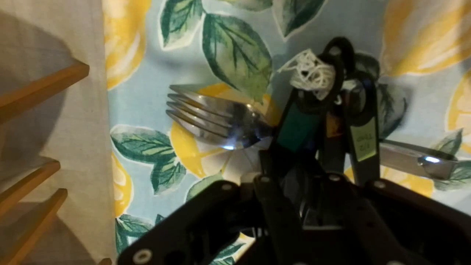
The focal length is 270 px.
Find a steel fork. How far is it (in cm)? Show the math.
Location: (216, 116)
Edge pixels: (167, 104), (268, 136)
Apparent size = √((268 − 167)² + (136 − 104)²) = 106 px
Real size ≈ 6.6 cm
Distance from the camera = focal length × real size / apparent size = 270 × 6.6 / 106 = 16.8 cm
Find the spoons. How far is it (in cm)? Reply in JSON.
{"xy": [298, 126], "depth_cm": 15.0}
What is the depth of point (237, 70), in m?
0.159
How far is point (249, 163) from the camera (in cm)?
18.6
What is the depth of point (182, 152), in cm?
18.1
